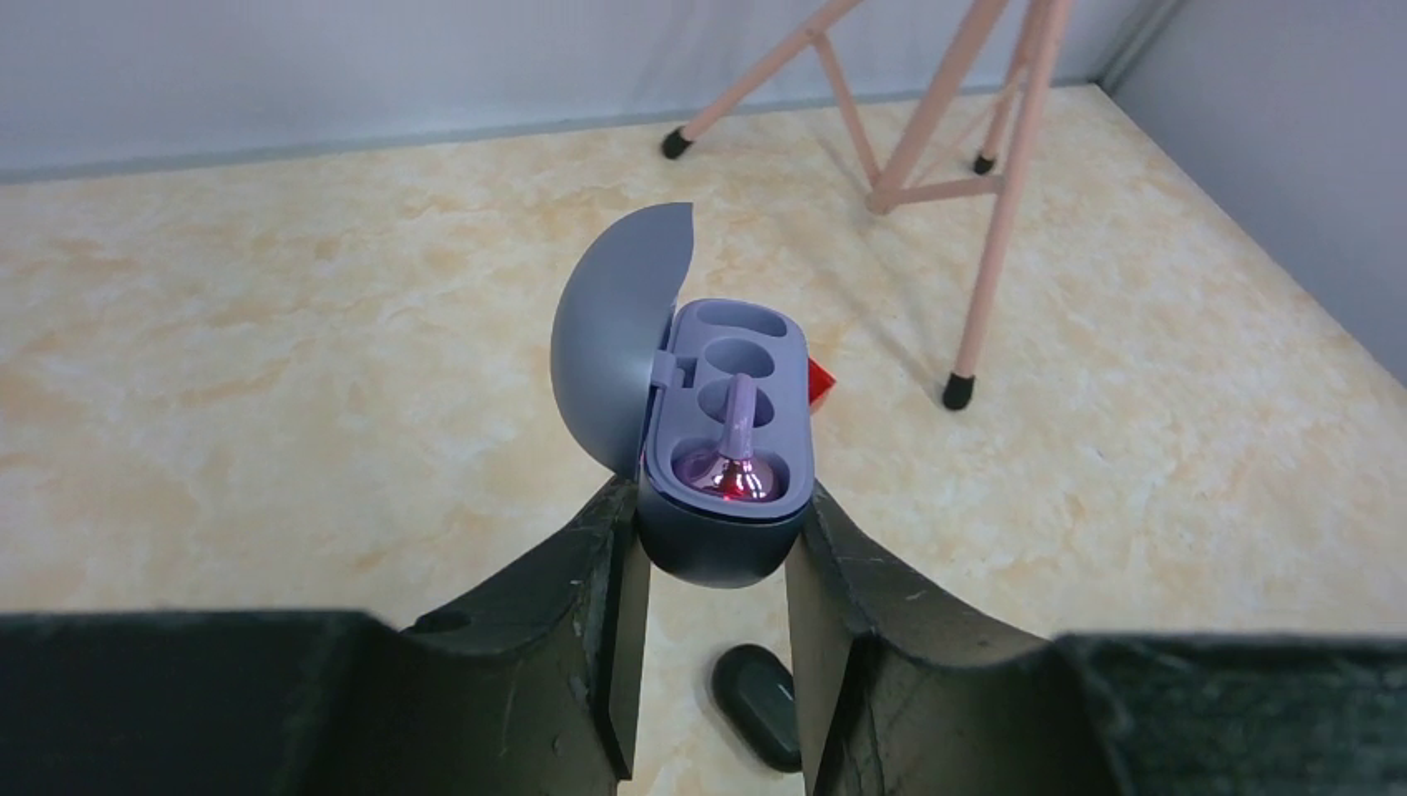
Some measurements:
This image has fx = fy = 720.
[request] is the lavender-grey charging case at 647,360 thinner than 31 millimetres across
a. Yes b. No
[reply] b. No
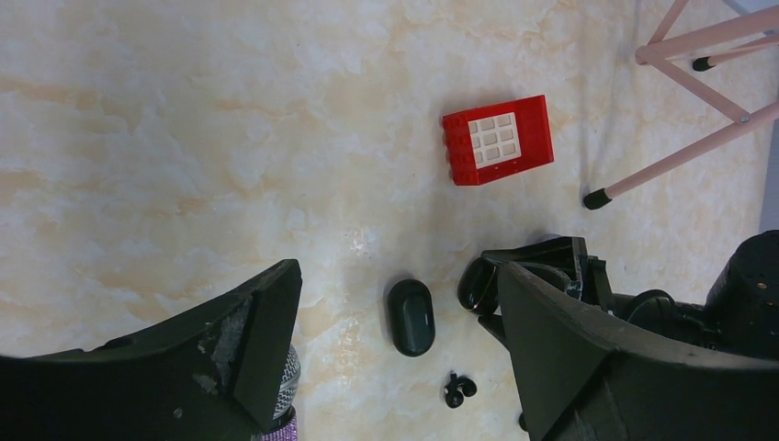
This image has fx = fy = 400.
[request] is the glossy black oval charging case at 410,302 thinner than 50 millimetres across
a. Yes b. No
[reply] a. Yes
